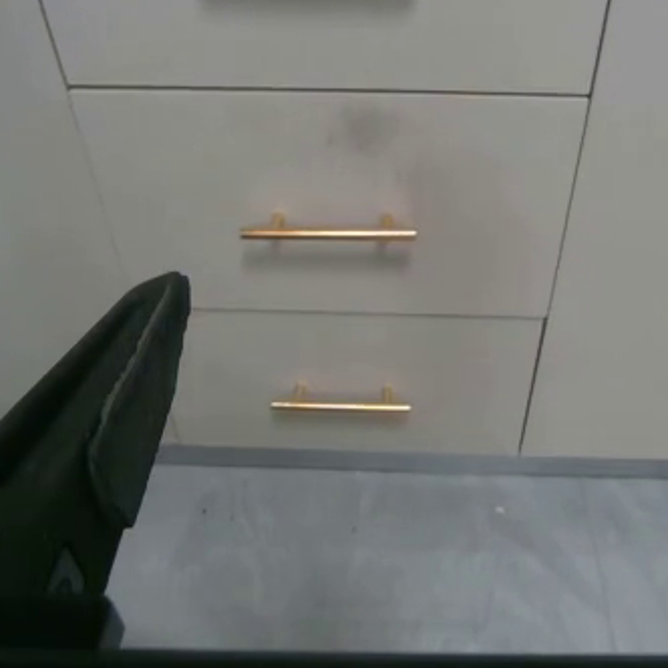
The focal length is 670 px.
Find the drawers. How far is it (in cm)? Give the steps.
Location: (337, 165)
Opposite edges: (112, 196), (563, 209)
Span in pixels = sqrt((563 - 112)**2 + (209 - 196)**2) = 451 px
Real span ~ 38.7 cm
Distance from the camera = focal length * real span / span in pixels = 670 * 38.7 / 451 = 57.5 cm
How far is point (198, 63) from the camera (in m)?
0.491
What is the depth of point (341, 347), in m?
0.686
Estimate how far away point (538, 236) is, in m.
0.575
